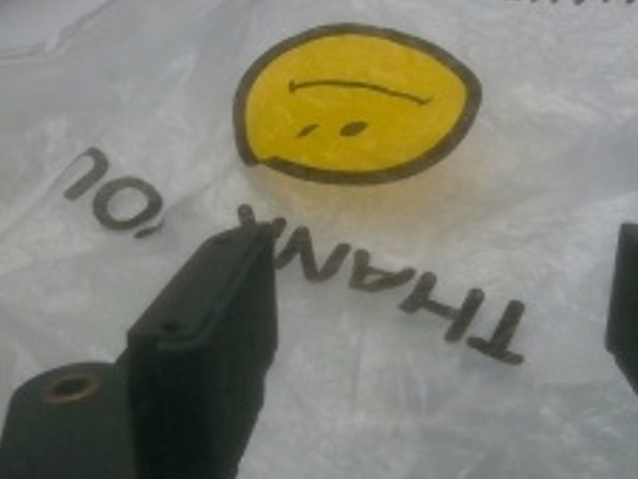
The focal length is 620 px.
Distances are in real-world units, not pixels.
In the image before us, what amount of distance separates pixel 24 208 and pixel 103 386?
0.241 m

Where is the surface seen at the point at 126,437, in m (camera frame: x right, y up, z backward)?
(-0.018, -0.019, -0.061)

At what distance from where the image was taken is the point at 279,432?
0.197 metres

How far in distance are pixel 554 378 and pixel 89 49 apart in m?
0.322

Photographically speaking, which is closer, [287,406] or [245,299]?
[245,299]

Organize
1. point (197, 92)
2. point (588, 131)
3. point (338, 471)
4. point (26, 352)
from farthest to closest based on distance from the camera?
point (197, 92) → point (588, 131) → point (26, 352) → point (338, 471)

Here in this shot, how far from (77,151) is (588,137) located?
0.789 feet

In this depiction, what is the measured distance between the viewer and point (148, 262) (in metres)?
0.253

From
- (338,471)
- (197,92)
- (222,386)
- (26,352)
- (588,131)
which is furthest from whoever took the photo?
(197,92)

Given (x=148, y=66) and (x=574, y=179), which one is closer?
(x=574, y=179)

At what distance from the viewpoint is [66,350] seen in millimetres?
229

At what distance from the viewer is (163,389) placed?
0.234 ft

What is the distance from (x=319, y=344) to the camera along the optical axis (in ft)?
0.715

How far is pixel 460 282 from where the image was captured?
0.754ft

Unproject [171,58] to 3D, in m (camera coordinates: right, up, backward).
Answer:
(-0.084, 0.105, -0.364)

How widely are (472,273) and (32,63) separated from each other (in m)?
0.288

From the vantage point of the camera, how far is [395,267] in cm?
23.7

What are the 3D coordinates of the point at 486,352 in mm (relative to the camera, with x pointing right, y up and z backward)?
(58, -39, -208)

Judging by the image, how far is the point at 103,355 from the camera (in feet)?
0.737

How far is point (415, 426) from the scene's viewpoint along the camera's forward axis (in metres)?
0.193

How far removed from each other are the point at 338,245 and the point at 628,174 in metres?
0.131

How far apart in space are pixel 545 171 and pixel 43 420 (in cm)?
24.3
